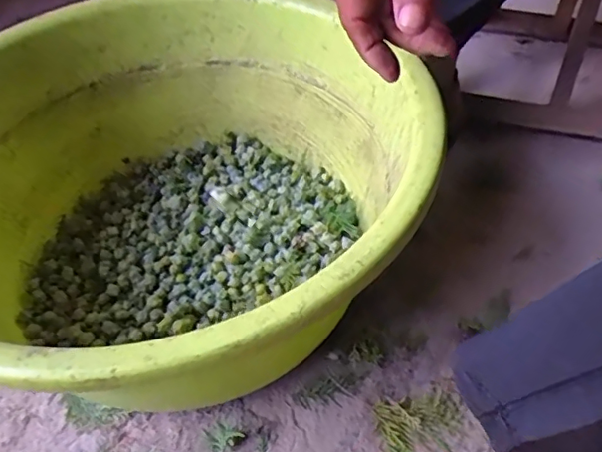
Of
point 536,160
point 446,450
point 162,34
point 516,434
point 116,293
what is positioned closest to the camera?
point 516,434

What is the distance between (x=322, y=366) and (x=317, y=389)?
0.023 m

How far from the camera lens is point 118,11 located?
592 mm

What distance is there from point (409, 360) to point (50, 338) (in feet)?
1.092

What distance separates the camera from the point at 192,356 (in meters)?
0.290

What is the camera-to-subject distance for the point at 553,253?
1.865 ft

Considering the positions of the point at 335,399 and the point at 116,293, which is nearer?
the point at 335,399

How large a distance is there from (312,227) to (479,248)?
0.179m

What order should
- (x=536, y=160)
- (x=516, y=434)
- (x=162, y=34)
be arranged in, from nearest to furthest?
(x=516, y=434) → (x=162, y=34) → (x=536, y=160)

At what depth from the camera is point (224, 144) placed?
66.1 centimetres

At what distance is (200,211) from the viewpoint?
1.938 ft

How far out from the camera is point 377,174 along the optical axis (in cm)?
51.6

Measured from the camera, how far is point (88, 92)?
24.07 inches

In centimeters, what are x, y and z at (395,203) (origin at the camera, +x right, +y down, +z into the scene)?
(6.1, -1.3, 36.3)

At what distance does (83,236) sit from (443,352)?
15.38 inches

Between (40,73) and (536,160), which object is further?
(536,160)

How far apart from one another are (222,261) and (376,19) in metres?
0.273

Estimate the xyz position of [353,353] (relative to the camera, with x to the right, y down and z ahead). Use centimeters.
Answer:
(4.8, 11.7, 49.6)

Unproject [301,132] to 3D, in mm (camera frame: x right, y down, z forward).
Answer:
(0, -100, 630)

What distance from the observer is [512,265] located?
1.831 feet

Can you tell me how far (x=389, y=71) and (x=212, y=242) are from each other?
26.6 cm

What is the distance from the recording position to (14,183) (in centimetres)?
57.2

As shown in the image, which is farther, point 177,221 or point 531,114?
point 531,114
